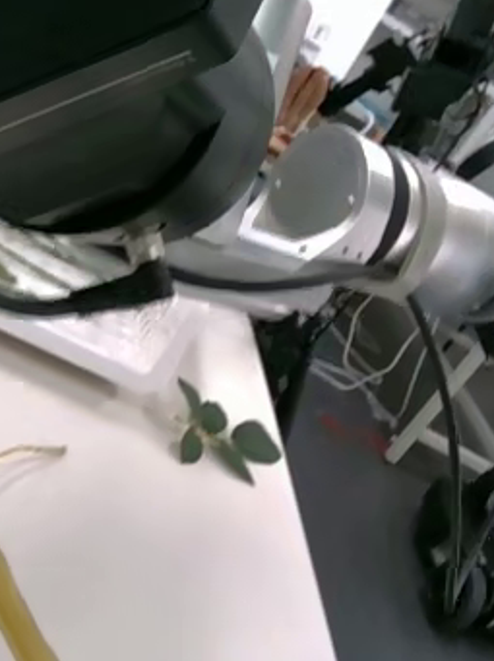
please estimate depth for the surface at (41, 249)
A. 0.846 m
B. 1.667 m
A
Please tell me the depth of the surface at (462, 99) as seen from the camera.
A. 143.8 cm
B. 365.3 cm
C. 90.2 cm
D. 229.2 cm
C
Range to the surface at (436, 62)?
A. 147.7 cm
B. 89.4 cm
B
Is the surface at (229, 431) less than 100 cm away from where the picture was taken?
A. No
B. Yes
B
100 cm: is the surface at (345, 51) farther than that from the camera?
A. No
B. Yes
B
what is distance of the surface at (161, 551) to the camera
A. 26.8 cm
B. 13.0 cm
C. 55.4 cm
C
